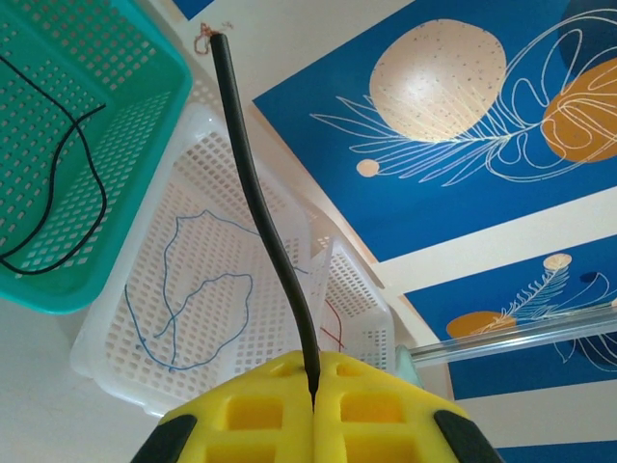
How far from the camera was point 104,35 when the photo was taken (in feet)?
1.40

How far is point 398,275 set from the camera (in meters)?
0.80

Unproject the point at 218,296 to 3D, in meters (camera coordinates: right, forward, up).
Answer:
(-0.124, 0.519, -0.090)

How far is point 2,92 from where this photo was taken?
363 mm

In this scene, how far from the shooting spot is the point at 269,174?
552 mm

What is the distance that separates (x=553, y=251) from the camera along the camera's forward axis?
0.72m

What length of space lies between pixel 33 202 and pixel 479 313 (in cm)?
88.1

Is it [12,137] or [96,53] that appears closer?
[12,137]

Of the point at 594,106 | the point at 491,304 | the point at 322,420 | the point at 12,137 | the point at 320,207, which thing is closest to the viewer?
the point at 322,420

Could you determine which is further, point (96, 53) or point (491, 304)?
point (491, 304)

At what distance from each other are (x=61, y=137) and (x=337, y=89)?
1.107 feet

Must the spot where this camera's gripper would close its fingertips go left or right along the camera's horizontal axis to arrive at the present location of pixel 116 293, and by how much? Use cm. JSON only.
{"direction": "left", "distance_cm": 14.7}

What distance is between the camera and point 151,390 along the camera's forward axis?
0.930 ft

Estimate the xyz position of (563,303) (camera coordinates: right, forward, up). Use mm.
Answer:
(567, 837, -161)

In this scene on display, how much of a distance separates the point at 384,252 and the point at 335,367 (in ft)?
2.26

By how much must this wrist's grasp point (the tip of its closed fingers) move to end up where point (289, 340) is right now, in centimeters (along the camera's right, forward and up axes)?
(-2.6, 39.2, -10.6)

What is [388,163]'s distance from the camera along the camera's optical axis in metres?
0.60

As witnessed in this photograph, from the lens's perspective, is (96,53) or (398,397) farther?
(96,53)

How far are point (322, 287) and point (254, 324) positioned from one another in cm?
11.8

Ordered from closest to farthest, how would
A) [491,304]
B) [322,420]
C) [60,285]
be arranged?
[322,420] < [60,285] < [491,304]

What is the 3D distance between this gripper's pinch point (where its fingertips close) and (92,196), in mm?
332

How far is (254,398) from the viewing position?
0.07 meters

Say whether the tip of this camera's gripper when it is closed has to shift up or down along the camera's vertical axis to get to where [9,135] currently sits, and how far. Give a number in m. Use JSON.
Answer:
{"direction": "up", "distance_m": 0.124}

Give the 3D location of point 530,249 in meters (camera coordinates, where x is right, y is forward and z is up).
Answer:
(0.423, 0.719, -0.035)

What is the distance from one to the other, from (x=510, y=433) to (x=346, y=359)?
3.130 feet

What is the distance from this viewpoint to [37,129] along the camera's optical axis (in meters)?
0.38

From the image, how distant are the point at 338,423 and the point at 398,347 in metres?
0.82
